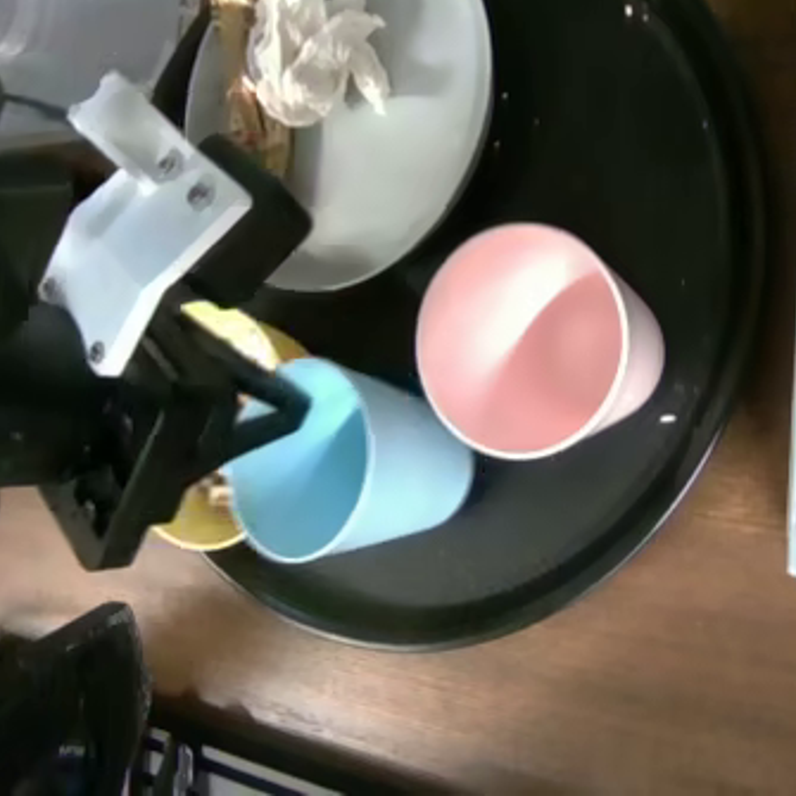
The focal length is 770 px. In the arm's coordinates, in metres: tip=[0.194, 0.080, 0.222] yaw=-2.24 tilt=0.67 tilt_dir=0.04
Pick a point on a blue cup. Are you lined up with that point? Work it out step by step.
Blue cup: at (371, 426)
Spot straight below the gripper: (752, 487)
Error right in the image ≈ -0.126 m
Error up in the image ≈ 0.024 m
Image right, in the arm's axes = (cos(yaw), sin(yaw)) = (cos(-2.24), sin(-2.24)) = (-0.620, -0.784)
Image up, in the arm's axes = (-sin(yaw), cos(yaw)) = (0.784, -0.620)
Move = error right × image right + error up × image up = -0.126 × (-0.620, -0.784) + 0.024 × (0.784, -0.620) = (0.097, 0.084) m
Goal = tip + move = (0.194, 0.080) + (0.097, 0.084) = (0.291, 0.164) m
Length of the move = √(0.097² + 0.084²) = 0.128 m
Lined up (within 0.02 m)? 0.128 ≥ 0.02, so no
